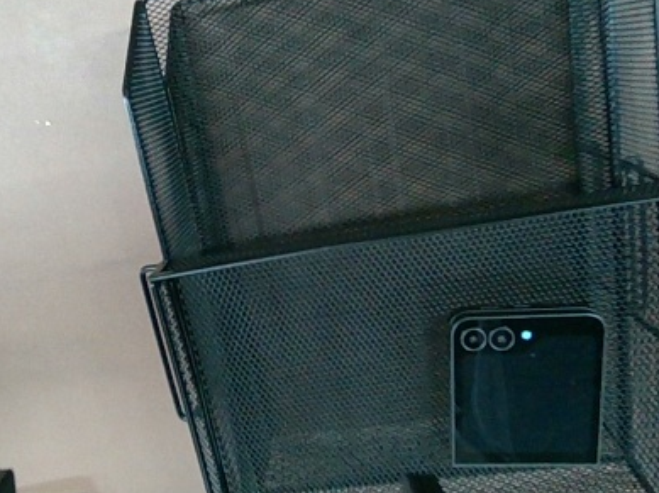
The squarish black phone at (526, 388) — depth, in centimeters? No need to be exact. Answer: Close to 32 centimeters.
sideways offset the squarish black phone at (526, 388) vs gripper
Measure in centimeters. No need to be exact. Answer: From here, 14 centimeters to the right.
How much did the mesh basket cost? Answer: The photo can't show what the basket cost, so I can't tell.
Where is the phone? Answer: The phone is in the lower part of the dark mesh organizer.
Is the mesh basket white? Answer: No, it's dark.
